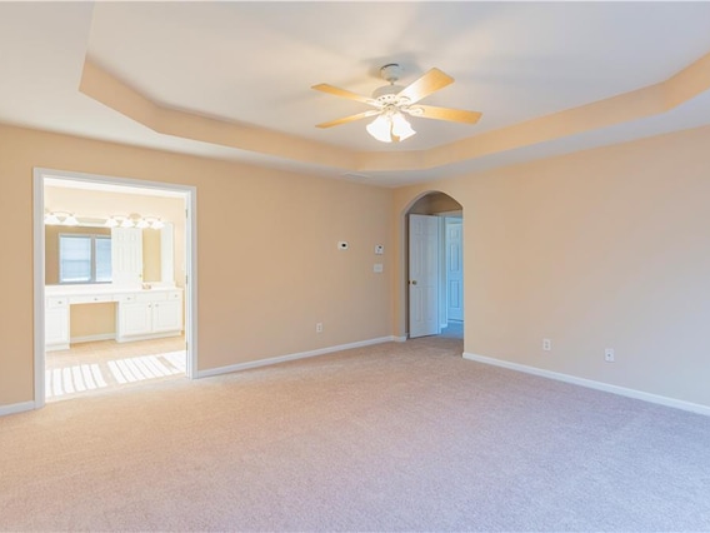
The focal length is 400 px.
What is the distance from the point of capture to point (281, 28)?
2.35 metres

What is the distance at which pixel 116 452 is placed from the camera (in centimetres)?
279

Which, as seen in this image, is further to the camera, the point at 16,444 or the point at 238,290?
the point at 238,290

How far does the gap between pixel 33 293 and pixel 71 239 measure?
349 cm

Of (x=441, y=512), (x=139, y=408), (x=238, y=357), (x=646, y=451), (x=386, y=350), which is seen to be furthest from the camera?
(x=386, y=350)

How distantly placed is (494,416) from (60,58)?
3.90m

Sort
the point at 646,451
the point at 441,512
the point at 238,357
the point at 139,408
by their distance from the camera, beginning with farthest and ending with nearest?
1. the point at 238,357
2. the point at 139,408
3. the point at 646,451
4. the point at 441,512

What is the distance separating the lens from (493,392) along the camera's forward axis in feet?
12.9

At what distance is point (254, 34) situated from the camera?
2426 mm

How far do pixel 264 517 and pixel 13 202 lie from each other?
135 inches

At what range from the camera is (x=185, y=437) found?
119 inches

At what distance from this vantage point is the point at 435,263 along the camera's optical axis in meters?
6.97

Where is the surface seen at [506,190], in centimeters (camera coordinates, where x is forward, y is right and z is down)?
(487, 187, -93)

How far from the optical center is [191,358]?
4489 mm

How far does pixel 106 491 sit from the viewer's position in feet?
7.61

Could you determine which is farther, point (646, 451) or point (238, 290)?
point (238, 290)

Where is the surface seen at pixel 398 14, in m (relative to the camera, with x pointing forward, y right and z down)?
(2.20, 0.24, -1.39)

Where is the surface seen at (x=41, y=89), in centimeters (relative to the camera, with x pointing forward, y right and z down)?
(277, -212, -120)

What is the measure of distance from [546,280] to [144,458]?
4.16 meters

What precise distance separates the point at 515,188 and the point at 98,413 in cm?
487

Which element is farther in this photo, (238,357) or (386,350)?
(386,350)

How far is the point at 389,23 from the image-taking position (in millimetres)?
2283

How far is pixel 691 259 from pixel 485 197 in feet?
7.43
